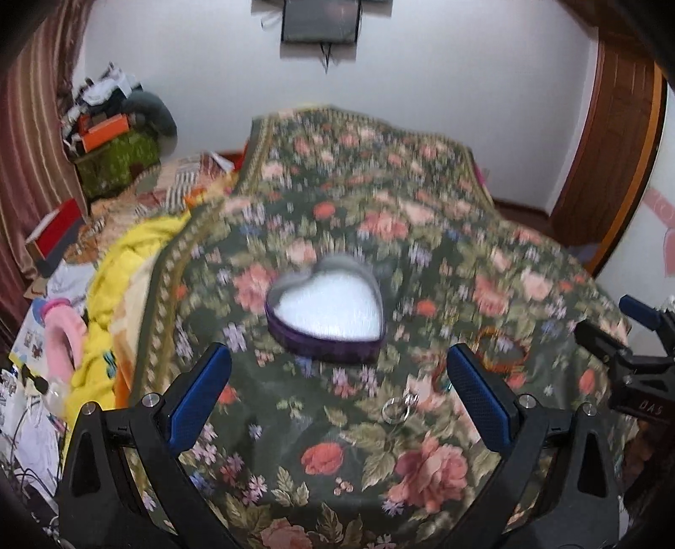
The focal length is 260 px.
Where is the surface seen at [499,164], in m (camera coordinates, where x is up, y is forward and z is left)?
(0.798, 1.545, -1.194)

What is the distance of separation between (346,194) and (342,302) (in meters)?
0.195

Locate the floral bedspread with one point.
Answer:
(379, 220)

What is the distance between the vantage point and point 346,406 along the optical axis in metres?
0.172

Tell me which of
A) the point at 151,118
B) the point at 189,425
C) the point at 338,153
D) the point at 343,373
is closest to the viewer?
the point at 189,425

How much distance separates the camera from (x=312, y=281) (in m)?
0.233

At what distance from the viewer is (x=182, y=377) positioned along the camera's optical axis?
0.253 feet

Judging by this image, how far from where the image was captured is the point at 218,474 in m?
0.127

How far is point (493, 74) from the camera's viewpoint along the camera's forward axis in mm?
1062

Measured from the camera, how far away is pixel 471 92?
3.869ft

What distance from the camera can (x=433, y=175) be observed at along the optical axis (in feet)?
2.298

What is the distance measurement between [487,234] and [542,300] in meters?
0.129

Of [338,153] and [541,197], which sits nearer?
[338,153]

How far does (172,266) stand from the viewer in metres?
0.254

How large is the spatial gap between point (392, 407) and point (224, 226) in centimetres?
27.3

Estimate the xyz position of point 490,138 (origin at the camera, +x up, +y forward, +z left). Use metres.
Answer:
(0.927, 1.400, -1.051)

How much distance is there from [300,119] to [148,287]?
62.3cm
